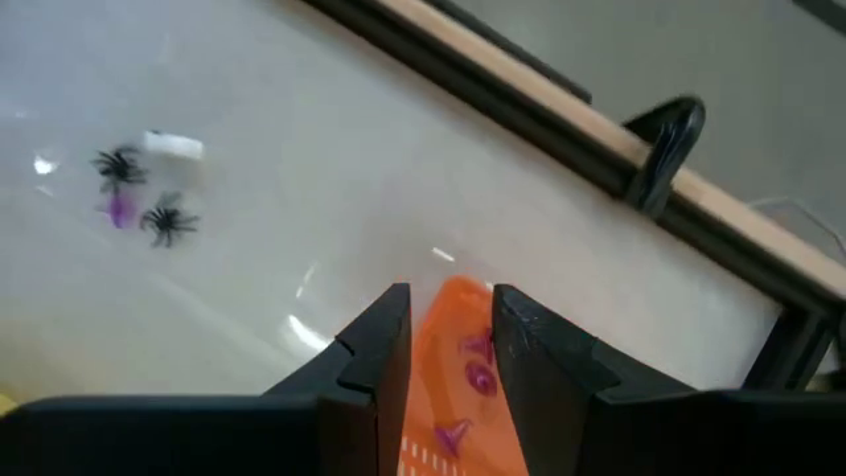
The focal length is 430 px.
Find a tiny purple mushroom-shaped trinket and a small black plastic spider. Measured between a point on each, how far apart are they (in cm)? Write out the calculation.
Tiny purple mushroom-shaped trinket: pixel (477, 372), depth ≈ 26.8 cm
Small black plastic spider: pixel (119, 169), depth ≈ 26.4 cm
Gap in the image plane ≈ 25.5 cm
Depth gap = 26.8 - 26.4 = 0.4 cm
Total distance = sqrt(gap in the image plane^2 + depth gap^2) = sqrt(25.5^2 + 0.4^2) = 25.5 cm
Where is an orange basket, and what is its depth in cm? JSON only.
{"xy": [459, 436], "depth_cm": 26.5}
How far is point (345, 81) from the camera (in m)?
0.274
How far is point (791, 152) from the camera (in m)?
1.147
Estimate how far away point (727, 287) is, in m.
0.282
